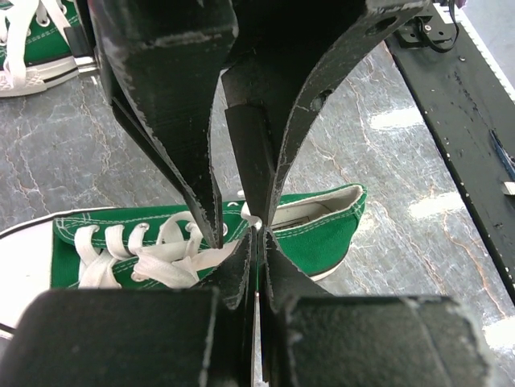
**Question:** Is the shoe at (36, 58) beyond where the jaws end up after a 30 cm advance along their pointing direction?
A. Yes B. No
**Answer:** B

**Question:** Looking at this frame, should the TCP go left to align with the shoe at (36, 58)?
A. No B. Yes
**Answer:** B

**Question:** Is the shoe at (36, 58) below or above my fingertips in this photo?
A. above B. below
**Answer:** A

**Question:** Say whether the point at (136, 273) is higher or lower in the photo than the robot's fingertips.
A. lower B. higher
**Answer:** A

